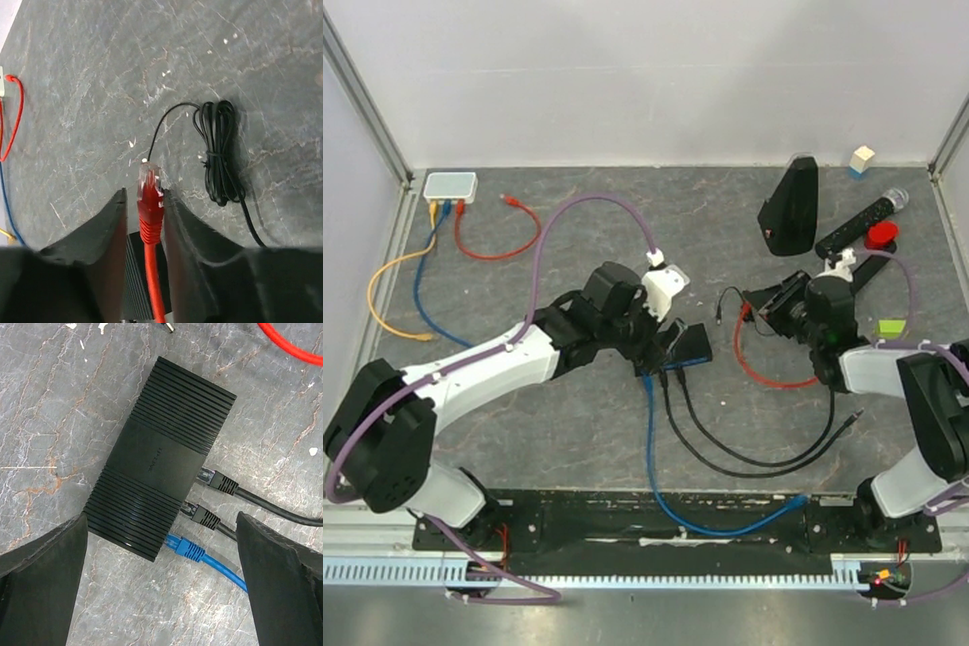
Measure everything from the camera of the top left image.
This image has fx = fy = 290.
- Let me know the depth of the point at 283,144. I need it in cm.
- 16.1 cm.
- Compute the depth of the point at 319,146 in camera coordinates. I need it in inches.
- 5.8 in.
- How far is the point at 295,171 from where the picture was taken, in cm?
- 15.6 cm.
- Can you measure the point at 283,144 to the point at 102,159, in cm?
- 20.0 cm.
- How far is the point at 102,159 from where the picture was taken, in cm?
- 31.3 cm.
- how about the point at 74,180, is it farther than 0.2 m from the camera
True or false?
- True.
